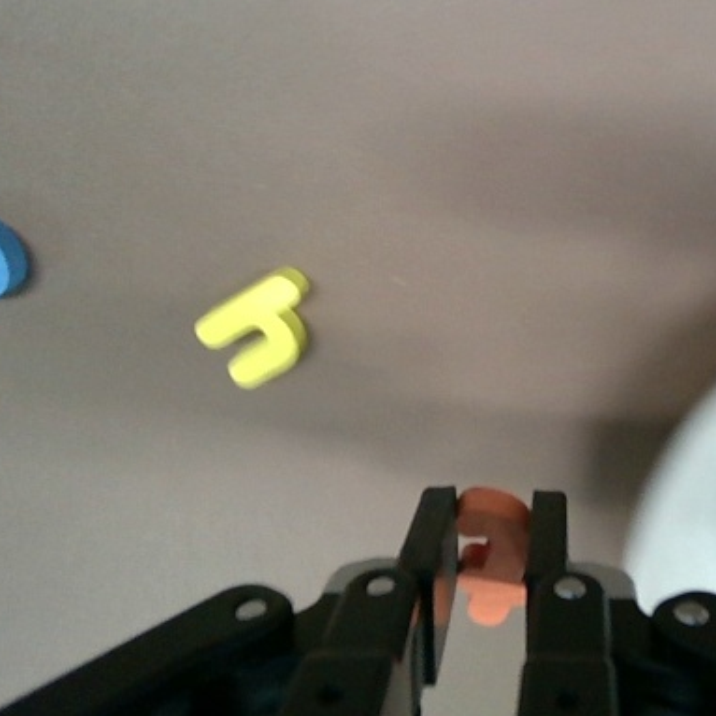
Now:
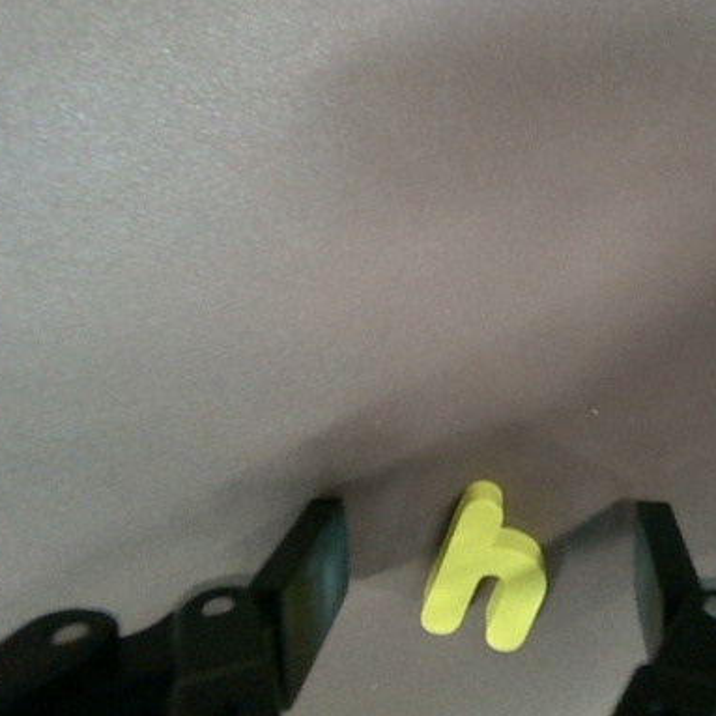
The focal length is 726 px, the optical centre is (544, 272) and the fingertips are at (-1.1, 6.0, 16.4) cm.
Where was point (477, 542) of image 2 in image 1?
[266, 302]
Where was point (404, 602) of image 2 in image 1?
[190, 309]
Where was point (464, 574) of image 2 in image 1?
[242, 317]
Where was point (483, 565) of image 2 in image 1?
[259, 319]
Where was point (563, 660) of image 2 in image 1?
[278, 416]
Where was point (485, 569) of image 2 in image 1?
[258, 322]
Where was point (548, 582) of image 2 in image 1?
[300, 357]
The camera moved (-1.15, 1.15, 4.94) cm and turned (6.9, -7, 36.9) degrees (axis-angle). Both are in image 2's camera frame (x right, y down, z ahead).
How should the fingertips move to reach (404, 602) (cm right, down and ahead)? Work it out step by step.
Same point in image 1: (190, 309)
Lens distortion: small
With the camera's turn undone = (190, 309) rotated by (-6.9, 7, -36.9) degrees = (397, 564)
Shift in y = 564 - 602 = -38 px
Pixels from centre = 564 - 272 = 292 px
Depth = (focal length · move down - pixels from centre · move ahead) / shift = (726 · 1.15 - 292 · 4.94) / (-38) = (834.9 - 1442.48) / (-38) = -607.58 / (-38) = 16.0 cm
Right of the camera = (x - centre x) · depth / focal length = (404 - 544) · 16.0 / 726 = -3.1 cm
Down from the camera = (y - centre y) · depth / focal length = (602 - 272) · 16.0 / 726 = 7.3 cm
From the fingertips = (right, down, depth) - fingertips = (-3.1, 7.3, 16.0) - (-1.1, 6.0, 16.4) = (-2.0, 1.3, -0.4) cm
Would closing now pinch that exact spot? maybe
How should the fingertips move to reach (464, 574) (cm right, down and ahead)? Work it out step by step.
Same point in image 1: (242, 317)
Lens distortion: small
With the camera's turn undone = (242, 317) rotated by (-6.9, 7, -36.9) degrees = (441, 542)
Shift in y = 542 - 574 = -32 px
Pixels from centre = 542 - 272 = 270 px
Depth = (focal length · move down - pixels from centre · move ahead) / shift = (726 · 1.15 - 270 · 4.94) / (-32) = (834.9 - 1333.8) / (-32) = -498.9 / (-32) = 15.6 cm
Right of the camera = (x - centre x) · depth / focal length = (464 - 544) · 15.6 / 726 = -1.7 cm
Down from the camera = (y - centre y) · depth / focal length = (574 - 272) · 15.6 / 726 = 6.5 cm
From the fingertips = (right, down, depth) - fingertips = (-1.7, 6.5, 15.6) - (-1.1, 6.0, 16.4) = (-0.6, 0.5, -0.8) cm
Would closing now pinch that exact spot? yes
